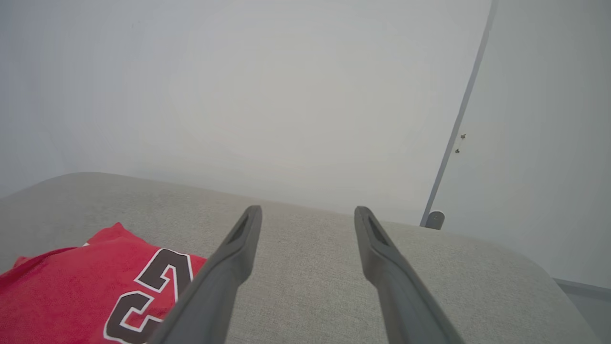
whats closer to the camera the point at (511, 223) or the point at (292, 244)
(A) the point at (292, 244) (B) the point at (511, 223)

A

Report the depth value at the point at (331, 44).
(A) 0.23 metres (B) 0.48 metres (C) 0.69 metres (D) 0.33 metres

B

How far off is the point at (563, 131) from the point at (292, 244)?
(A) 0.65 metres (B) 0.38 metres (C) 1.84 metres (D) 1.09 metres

A

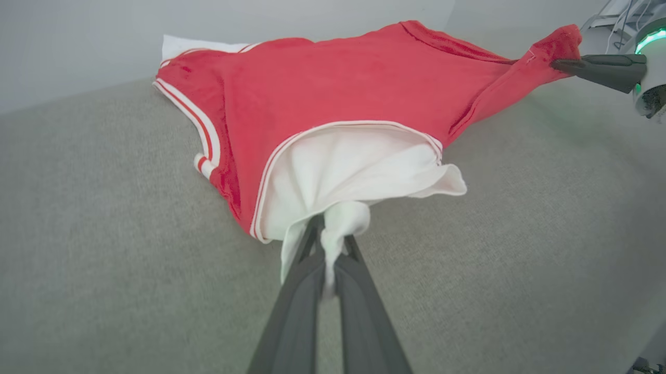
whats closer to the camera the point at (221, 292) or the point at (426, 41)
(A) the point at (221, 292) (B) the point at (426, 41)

A

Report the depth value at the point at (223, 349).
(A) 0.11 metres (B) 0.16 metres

B

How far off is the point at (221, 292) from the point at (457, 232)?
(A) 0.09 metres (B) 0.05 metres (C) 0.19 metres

C

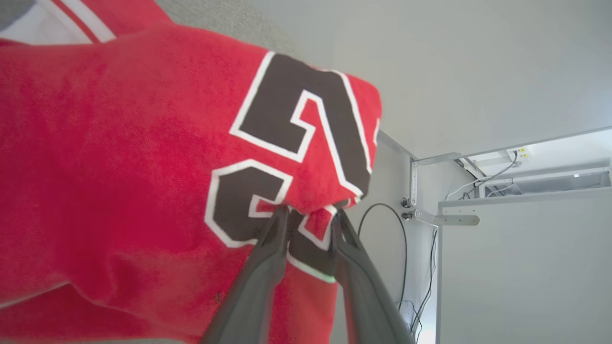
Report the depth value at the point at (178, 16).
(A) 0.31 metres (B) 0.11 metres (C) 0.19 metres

C

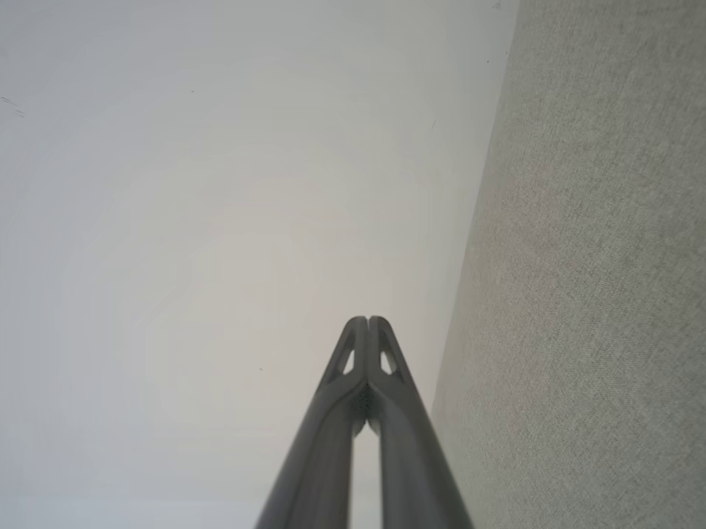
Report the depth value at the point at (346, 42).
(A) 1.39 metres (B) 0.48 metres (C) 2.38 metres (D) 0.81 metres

B

